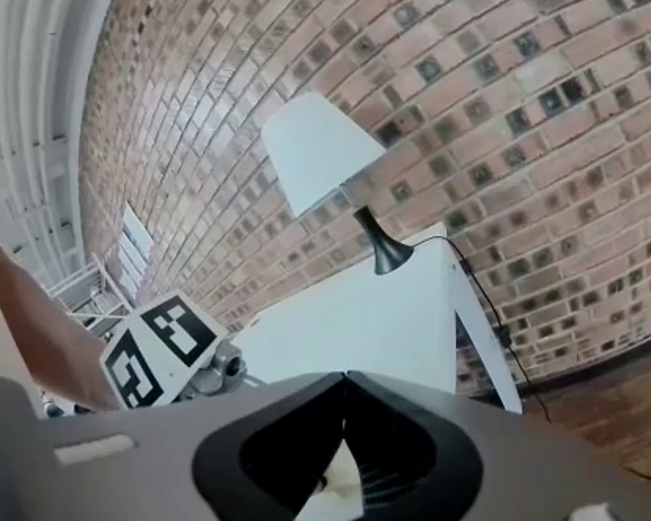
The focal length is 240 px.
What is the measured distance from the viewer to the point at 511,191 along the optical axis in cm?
40.2

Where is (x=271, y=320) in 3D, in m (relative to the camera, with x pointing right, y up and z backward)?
(-0.174, -0.190, -0.739)

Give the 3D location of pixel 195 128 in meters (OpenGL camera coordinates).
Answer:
(-0.426, 0.424, -0.668)

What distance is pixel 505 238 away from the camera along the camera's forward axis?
1.481ft

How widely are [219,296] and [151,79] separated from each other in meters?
0.949

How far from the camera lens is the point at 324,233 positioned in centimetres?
65.8

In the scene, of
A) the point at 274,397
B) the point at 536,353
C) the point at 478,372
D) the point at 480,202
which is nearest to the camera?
the point at 274,397

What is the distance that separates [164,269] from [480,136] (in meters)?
1.530

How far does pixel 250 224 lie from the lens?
0.762m

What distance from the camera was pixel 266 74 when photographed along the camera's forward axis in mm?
499

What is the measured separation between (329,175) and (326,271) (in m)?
0.405

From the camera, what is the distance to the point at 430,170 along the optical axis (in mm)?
462

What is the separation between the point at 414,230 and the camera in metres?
0.544

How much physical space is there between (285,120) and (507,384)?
921 millimetres

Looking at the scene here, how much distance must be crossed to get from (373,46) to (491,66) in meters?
0.237

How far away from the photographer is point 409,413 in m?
0.067

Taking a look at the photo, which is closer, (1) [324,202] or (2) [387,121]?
(2) [387,121]

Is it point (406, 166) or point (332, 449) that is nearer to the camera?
point (332, 449)

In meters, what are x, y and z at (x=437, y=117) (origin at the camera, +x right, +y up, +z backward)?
(0.222, 0.290, -0.402)

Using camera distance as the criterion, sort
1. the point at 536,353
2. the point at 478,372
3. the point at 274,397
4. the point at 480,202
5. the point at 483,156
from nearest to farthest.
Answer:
the point at 274,397, the point at 483,156, the point at 480,202, the point at 536,353, the point at 478,372

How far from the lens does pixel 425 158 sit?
45.4 centimetres

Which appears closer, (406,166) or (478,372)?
(406,166)

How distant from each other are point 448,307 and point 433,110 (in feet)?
1.263
